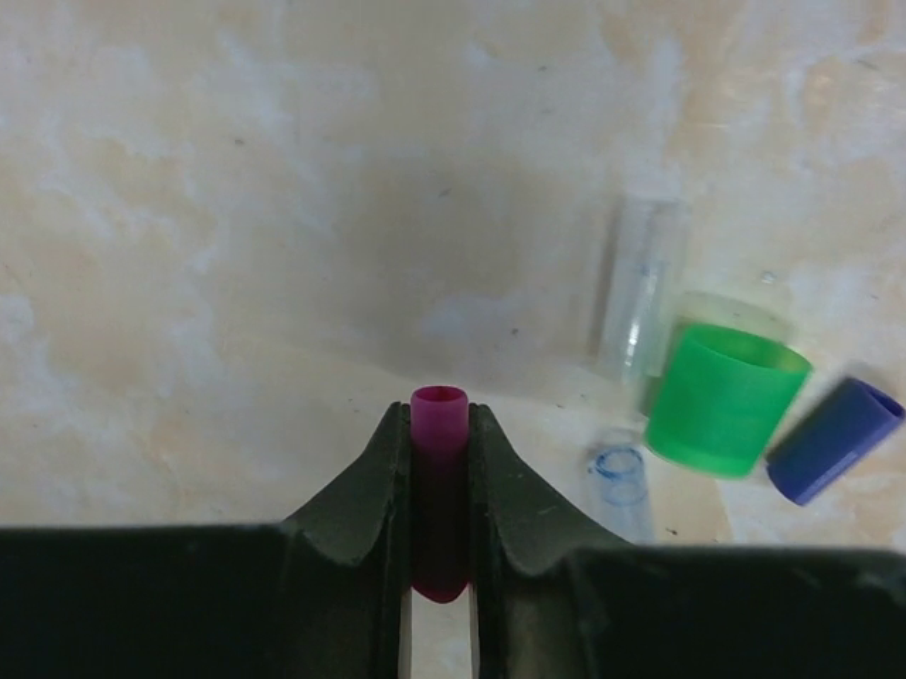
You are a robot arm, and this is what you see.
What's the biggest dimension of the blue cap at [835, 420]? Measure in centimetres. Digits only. 3.2
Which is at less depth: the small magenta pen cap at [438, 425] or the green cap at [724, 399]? small magenta pen cap
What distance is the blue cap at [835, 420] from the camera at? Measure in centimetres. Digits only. 13.5
